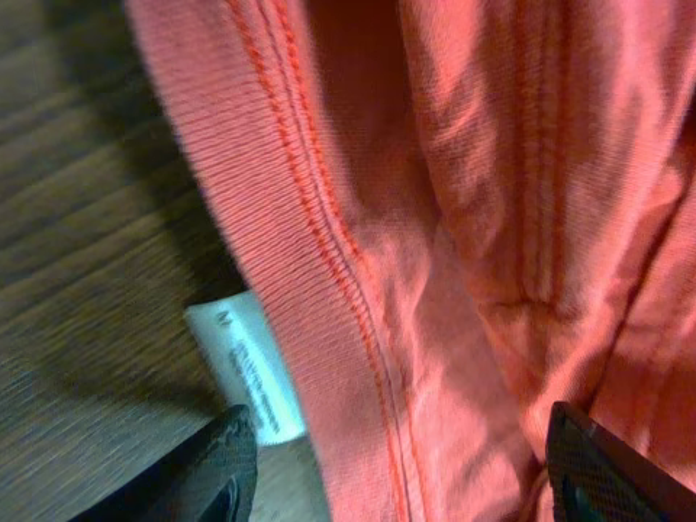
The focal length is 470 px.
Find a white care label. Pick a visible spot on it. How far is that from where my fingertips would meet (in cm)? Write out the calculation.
Where the fingertips would meet: pixel (399, 428), depth ~ 9.5 cm
White care label: pixel (226, 321), depth ~ 9.3 cm
Ahead = object depth - fingertip depth = 9.3 - 9.5 = -0.2 cm
Right of the fingertips ~ -3.4 cm
Down from the fingertips ~ -2.2 cm
Distance = sqrt(ahead**2 + right**2 + down**2) = sqrt((-0.2)**2 + (-3.4)**2 + (-2.2)**2) = 4.1 cm
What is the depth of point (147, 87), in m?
0.08
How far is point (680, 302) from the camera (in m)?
0.12
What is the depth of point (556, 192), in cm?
8.1
